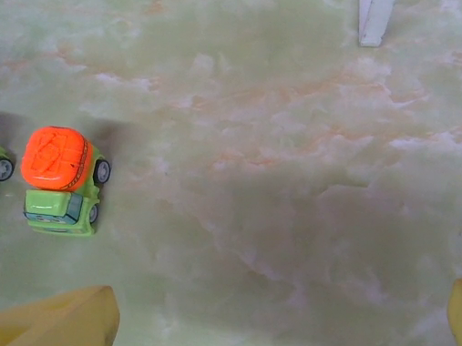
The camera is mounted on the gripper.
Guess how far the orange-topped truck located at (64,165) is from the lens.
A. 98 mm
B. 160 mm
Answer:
B. 160 mm
